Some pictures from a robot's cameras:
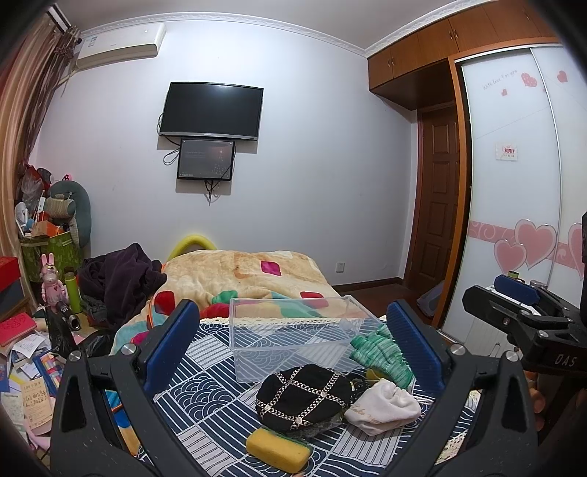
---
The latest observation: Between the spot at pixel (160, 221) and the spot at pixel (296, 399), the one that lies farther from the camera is the spot at pixel (160, 221).
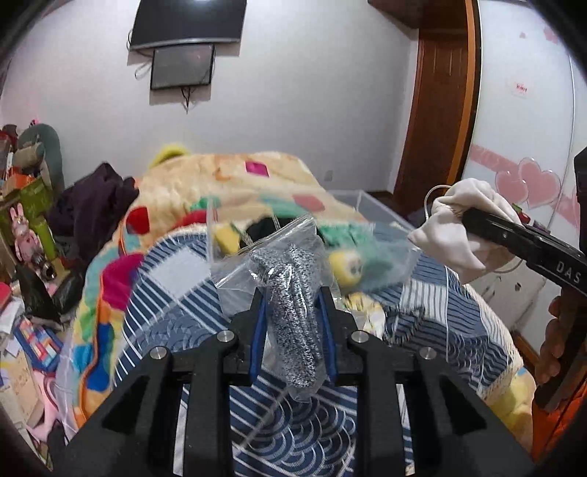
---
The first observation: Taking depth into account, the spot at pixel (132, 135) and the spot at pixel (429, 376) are one hundred eighty-seven centimetres apart.
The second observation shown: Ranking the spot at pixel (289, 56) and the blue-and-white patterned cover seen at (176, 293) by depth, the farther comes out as the spot at pixel (289, 56).
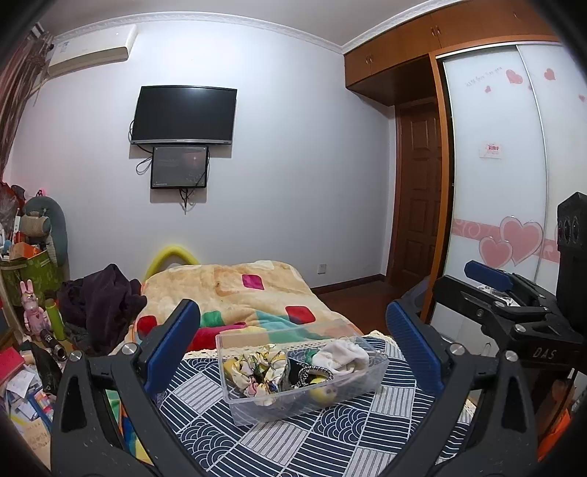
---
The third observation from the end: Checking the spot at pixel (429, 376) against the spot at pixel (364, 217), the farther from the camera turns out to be the spot at pixel (364, 217).
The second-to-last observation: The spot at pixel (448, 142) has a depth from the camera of one hundred fifty-three centimetres.
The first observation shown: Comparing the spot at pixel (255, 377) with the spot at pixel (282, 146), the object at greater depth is the spot at pixel (282, 146).
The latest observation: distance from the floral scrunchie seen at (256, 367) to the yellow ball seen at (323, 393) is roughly ten centimetres
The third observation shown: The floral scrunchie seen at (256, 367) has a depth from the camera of twenty-eight centimetres.
